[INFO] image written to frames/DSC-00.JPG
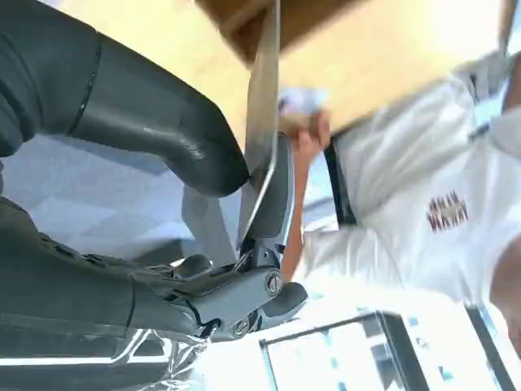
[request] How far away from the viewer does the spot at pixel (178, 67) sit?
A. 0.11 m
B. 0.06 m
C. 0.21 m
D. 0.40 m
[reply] D. 0.40 m
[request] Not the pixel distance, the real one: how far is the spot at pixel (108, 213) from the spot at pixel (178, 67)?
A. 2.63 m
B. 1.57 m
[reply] A. 2.63 m
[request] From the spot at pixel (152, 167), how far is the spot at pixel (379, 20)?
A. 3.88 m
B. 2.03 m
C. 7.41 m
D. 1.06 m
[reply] B. 2.03 m
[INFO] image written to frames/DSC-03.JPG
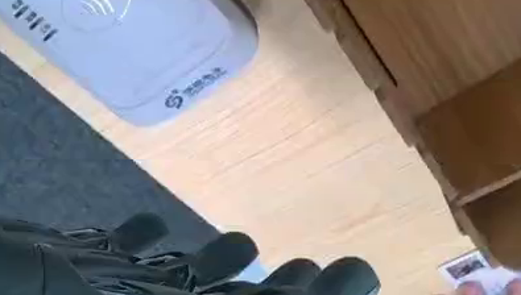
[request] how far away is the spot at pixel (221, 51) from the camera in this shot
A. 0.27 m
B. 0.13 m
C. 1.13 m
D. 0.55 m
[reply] A. 0.27 m
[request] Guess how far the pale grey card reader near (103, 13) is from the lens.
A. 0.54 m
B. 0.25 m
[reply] B. 0.25 m
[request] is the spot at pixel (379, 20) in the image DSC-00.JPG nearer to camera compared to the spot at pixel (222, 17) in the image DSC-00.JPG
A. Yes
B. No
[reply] B. No
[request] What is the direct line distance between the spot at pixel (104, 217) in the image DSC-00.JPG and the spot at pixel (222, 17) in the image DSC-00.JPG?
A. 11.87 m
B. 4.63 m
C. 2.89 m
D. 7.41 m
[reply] C. 2.89 m
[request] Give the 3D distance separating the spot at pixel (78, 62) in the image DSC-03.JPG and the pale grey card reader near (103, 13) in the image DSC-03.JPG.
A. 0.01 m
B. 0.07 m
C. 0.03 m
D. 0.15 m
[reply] C. 0.03 m
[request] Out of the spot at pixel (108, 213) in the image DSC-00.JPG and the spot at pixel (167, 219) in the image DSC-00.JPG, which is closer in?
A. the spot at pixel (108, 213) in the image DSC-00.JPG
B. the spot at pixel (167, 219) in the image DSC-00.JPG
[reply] A. the spot at pixel (108, 213) in the image DSC-00.JPG
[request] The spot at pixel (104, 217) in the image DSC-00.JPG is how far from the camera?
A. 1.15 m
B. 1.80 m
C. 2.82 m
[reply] C. 2.82 m
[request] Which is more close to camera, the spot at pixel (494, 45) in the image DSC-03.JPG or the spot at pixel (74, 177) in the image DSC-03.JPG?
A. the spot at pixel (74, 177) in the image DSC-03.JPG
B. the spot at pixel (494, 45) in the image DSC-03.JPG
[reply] B. the spot at pixel (494, 45) in the image DSC-03.JPG
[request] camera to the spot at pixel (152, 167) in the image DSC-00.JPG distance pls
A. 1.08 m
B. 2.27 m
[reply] B. 2.27 m
